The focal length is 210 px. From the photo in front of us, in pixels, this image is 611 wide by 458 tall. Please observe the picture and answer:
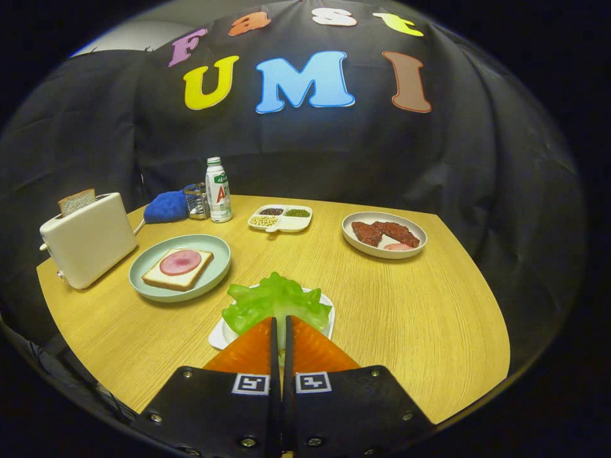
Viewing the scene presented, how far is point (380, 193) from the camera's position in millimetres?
636

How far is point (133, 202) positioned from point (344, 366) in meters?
1.214

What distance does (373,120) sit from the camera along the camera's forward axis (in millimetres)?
566

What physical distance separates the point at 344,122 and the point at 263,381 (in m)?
0.730

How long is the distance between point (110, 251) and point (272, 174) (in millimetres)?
596

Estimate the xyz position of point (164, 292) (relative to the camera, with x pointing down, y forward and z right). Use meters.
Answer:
(0.109, 0.247, -0.210)

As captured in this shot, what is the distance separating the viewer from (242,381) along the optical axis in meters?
0.055

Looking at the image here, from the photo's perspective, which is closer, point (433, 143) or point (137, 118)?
point (433, 143)

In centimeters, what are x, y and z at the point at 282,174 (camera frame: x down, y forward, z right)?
(-22.4, 72.0, -8.0)

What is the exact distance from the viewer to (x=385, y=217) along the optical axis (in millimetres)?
494

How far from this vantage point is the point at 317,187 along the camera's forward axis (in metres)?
0.699

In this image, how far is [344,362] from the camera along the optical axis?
0.259 feet

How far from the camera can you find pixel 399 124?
1.777ft

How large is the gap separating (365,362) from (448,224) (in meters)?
0.621

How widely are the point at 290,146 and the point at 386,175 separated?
0.342 meters

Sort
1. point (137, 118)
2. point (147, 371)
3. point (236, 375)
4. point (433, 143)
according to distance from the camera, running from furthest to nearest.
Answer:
point (137, 118), point (433, 143), point (147, 371), point (236, 375)

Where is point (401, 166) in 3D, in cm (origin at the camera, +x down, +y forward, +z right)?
(-22.5, 58.5, 30.7)

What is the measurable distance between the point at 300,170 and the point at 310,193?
9.8cm

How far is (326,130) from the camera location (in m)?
0.622

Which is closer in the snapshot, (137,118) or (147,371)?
(147,371)

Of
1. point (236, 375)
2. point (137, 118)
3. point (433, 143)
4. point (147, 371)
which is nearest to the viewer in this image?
point (236, 375)

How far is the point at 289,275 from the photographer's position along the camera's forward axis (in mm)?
320

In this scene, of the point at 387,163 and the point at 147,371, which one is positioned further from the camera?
the point at 387,163
